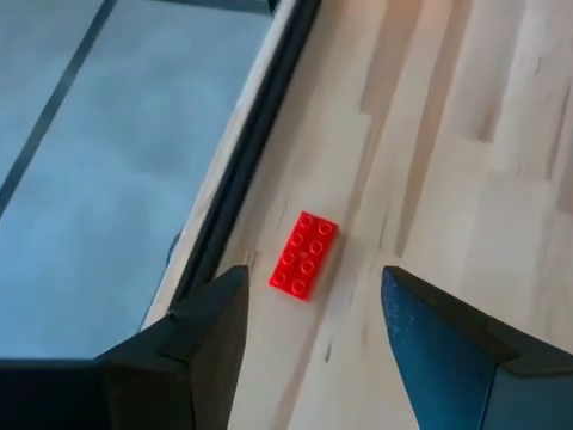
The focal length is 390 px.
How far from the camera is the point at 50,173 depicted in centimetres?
150.1

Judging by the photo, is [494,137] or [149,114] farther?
[149,114]

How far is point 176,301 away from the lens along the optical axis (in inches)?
12.09

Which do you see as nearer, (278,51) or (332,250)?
(332,250)

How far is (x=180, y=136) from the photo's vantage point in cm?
142.3

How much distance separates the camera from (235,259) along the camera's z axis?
1.050 ft

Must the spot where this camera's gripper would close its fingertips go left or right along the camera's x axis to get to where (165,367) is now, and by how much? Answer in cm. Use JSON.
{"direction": "left", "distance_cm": 2.8}

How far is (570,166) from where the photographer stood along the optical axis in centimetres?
28.9

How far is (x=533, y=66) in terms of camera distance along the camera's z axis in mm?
320

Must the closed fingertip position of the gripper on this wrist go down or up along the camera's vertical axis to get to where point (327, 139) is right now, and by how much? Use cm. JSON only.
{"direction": "up", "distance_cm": 8.6}

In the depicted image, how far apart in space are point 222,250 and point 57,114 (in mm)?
1616

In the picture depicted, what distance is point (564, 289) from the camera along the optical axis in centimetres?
26.4

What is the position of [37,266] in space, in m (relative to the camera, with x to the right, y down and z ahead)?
(-0.896, 0.187, 1.380)

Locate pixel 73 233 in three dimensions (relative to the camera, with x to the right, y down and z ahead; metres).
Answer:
(-0.772, 0.067, 1.393)

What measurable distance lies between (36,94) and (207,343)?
1.987 metres

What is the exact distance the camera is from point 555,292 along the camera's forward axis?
265 millimetres

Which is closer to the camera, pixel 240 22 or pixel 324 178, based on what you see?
pixel 324 178

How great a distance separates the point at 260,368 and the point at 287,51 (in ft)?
0.914

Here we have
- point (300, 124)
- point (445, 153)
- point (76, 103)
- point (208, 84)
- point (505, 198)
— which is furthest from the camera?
point (76, 103)

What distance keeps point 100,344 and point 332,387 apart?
119.3cm

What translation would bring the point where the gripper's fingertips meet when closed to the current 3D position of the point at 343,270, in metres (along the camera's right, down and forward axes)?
(0.034, 0.023, 0.190)

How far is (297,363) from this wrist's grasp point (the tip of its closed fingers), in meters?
0.197

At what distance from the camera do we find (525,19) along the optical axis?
1.097 feet

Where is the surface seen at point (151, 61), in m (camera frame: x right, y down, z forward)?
(-0.552, -0.624, 1.572)

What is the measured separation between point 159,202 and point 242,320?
52.54 inches

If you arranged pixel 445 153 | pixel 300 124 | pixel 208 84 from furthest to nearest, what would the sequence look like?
pixel 208 84, pixel 300 124, pixel 445 153

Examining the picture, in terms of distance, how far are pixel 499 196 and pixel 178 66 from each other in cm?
148.9
